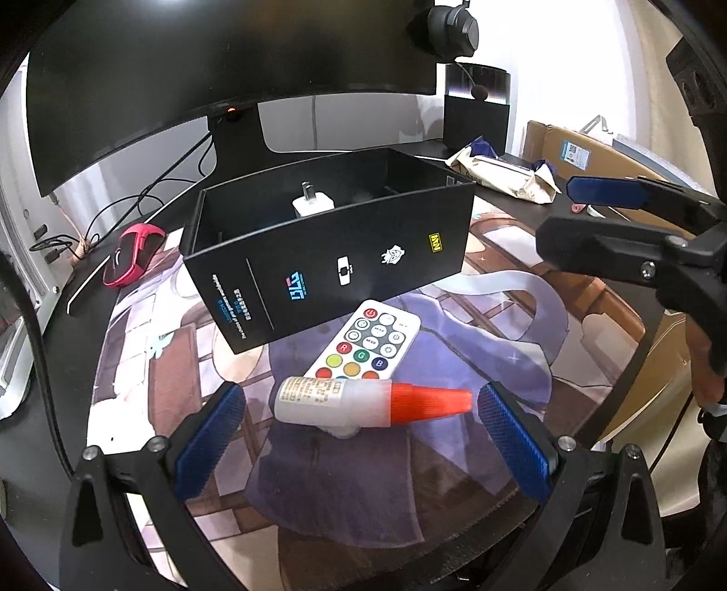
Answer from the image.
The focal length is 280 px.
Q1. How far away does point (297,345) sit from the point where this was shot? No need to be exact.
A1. 6 in

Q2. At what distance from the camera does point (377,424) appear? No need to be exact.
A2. 4 in

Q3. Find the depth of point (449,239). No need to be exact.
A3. 7 in

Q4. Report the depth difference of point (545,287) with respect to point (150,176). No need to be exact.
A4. -8 in

